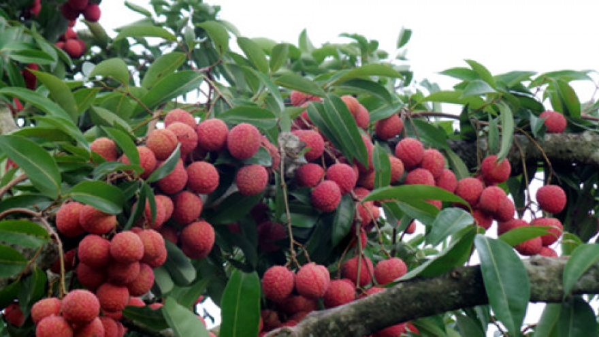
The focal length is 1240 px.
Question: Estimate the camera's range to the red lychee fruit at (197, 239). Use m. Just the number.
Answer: 1.18

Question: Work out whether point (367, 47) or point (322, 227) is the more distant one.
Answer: point (367, 47)

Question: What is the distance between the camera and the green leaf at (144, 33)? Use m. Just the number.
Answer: 1.41

